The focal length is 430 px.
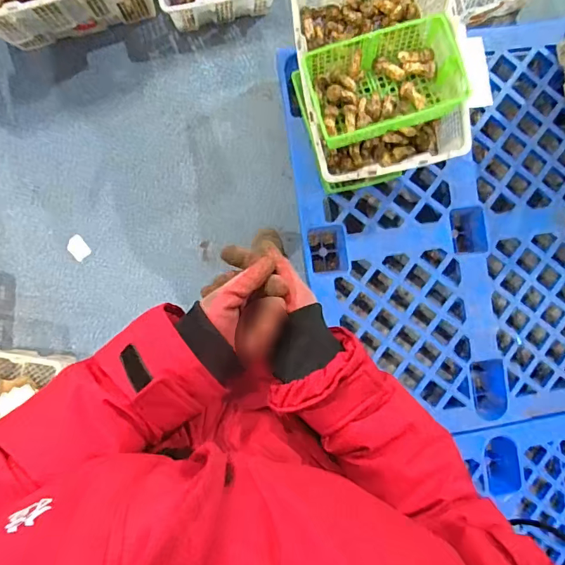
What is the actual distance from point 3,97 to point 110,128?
0.32 m

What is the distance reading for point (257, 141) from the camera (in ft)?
4.30

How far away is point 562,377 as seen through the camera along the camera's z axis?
4.171ft

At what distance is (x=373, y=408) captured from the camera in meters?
0.39

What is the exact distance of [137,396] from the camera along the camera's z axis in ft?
1.18

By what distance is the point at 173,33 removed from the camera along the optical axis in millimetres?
1287

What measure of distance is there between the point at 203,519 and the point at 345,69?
1030 mm

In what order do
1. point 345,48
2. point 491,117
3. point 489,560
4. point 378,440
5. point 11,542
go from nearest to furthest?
point 11,542 < point 489,560 < point 378,440 < point 345,48 < point 491,117

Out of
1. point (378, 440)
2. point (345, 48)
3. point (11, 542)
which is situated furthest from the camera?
point (345, 48)

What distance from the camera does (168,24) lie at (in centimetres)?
128.7

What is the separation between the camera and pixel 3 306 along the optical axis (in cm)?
131.4

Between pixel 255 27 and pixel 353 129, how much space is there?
1.908 ft

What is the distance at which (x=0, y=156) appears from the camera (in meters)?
1.29

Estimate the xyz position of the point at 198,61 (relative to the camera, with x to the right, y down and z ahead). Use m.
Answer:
(-0.258, -0.682, 1.309)

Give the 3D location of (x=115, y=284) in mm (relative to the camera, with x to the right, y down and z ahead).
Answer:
(-519, 6, 1334)

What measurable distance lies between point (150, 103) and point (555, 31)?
1.21m

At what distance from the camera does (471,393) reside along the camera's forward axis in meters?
1.26

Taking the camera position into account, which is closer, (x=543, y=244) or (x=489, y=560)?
(x=489, y=560)

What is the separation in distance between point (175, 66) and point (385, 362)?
1.12m

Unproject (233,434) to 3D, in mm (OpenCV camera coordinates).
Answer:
(-48, 150, 422)

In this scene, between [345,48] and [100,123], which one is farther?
[100,123]

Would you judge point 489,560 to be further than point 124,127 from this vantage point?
No

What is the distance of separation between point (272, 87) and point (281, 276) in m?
1.09
